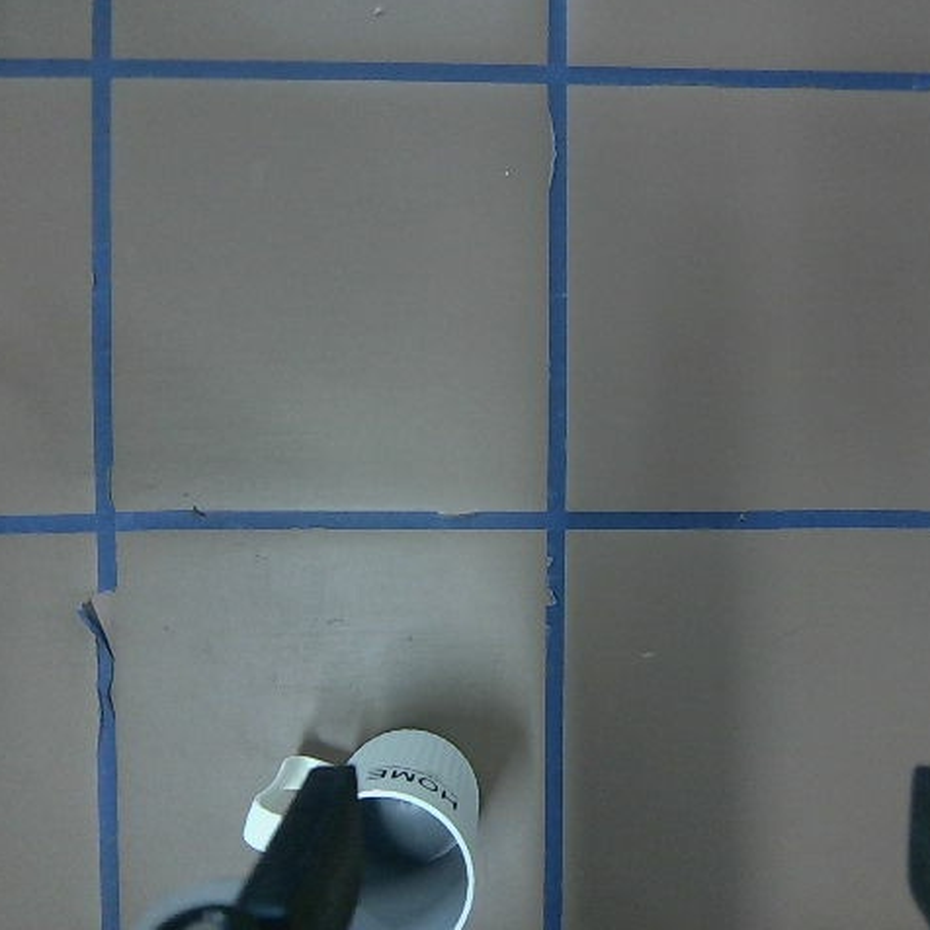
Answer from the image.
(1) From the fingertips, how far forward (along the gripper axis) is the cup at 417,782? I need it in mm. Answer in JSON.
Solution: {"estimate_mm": 248}
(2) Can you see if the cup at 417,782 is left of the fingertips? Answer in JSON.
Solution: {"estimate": true}
